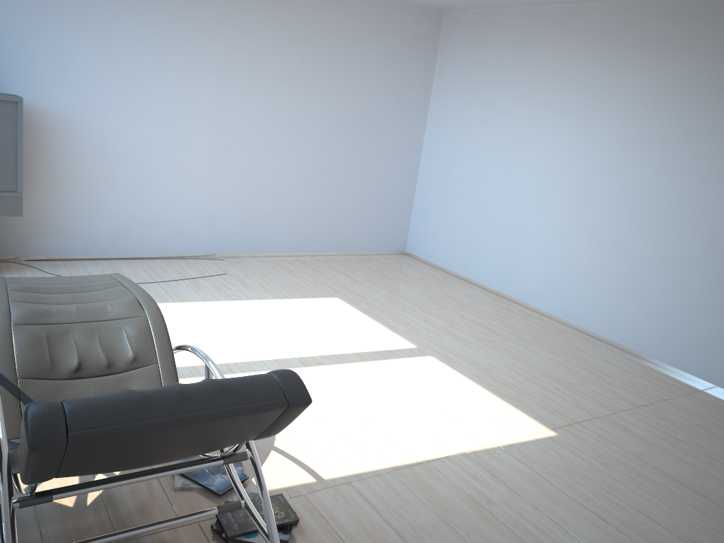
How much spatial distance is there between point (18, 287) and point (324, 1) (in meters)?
4.69

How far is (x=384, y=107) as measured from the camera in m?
7.24

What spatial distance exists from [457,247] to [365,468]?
174 inches

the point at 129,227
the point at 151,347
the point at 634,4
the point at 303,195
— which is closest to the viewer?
the point at 151,347

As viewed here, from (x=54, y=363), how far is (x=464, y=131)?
5.49 meters

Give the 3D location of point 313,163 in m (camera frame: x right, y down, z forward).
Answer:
(-0.54, -1.19, 6.95)

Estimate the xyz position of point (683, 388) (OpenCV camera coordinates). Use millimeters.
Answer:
(2484, 904, 4846)

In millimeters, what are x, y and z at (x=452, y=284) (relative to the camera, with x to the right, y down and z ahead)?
(1002, 144, 6914)

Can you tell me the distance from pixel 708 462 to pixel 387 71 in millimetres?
5127

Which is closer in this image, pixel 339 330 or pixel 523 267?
pixel 339 330

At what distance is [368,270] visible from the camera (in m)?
6.99

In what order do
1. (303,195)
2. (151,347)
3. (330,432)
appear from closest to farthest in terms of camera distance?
(151,347) < (330,432) < (303,195)

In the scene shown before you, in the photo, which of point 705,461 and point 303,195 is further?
point 303,195

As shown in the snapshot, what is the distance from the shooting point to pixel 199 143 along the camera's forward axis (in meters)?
6.18

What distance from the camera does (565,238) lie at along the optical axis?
6.01 metres

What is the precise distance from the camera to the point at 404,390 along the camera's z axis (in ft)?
13.5

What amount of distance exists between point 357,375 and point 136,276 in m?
2.51

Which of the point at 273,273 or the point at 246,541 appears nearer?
the point at 246,541

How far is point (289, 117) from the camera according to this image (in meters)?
6.63

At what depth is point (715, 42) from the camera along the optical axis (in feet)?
15.8

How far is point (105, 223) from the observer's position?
19.4ft

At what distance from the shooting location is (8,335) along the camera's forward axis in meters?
2.57

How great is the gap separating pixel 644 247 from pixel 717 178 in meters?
0.80
